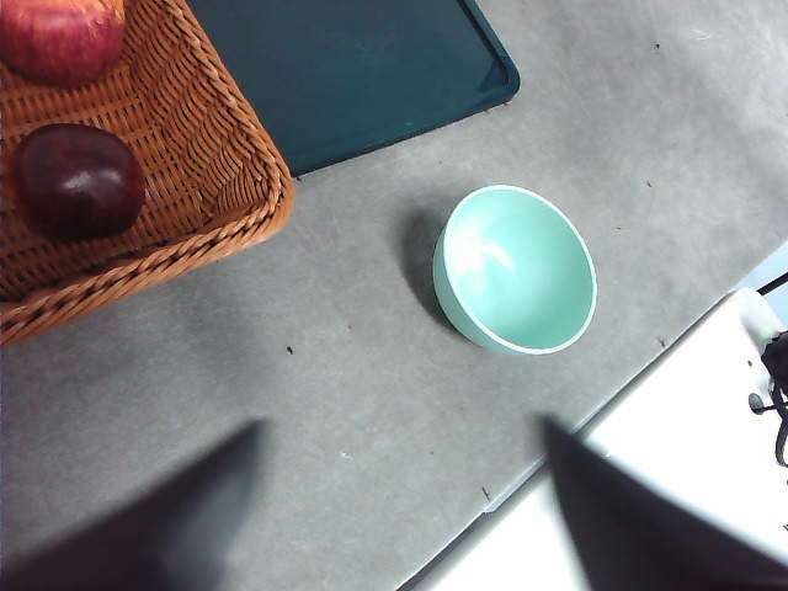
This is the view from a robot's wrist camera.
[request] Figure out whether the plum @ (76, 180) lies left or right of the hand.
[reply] left
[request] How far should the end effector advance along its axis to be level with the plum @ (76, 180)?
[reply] 6.3 in
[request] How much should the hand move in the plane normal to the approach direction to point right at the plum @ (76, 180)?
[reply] 6.1 in to the left, 1.2 in up
